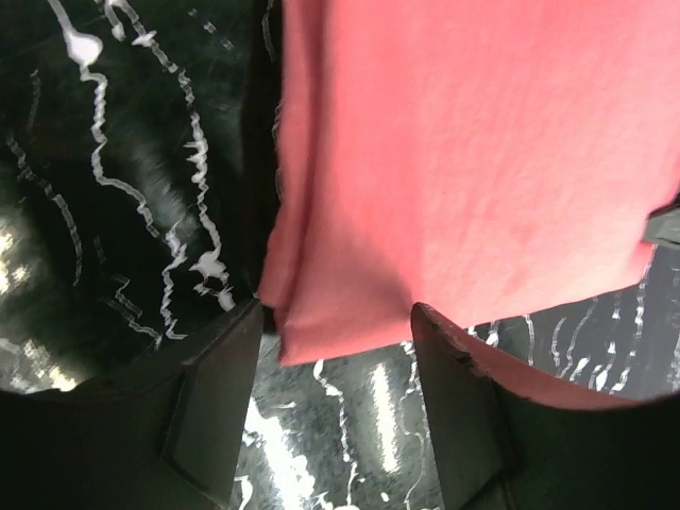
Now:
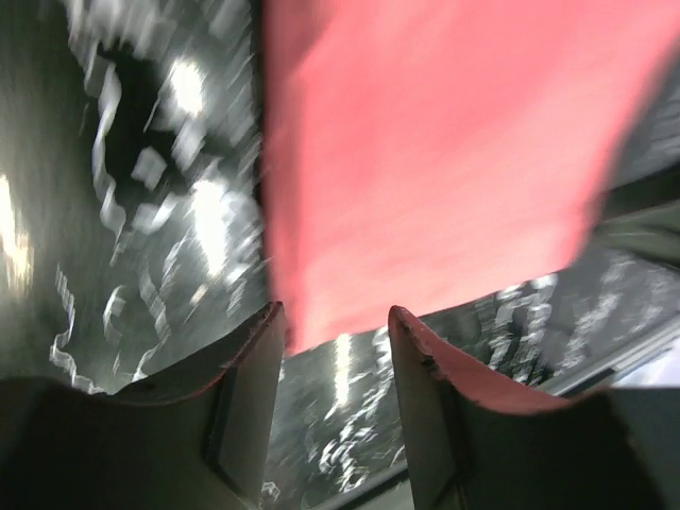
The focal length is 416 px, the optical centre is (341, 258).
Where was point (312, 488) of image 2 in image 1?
out of view
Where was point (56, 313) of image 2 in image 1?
out of view
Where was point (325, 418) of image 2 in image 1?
out of view
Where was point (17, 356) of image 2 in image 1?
out of view
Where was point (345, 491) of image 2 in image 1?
out of view
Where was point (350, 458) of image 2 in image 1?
out of view
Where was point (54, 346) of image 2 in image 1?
out of view
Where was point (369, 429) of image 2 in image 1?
out of view
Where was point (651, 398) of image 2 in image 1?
on the gripper
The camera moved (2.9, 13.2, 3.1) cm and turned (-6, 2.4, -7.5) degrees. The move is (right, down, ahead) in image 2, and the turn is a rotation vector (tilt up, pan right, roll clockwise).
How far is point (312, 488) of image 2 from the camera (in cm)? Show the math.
Same point in image 1: out of view, so can't triangulate
Depth by eye ≈ 35.4 cm
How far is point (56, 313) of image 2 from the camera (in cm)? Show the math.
Same point in image 1: out of view, so can't triangulate
Depth by eye ≈ 18.2 cm
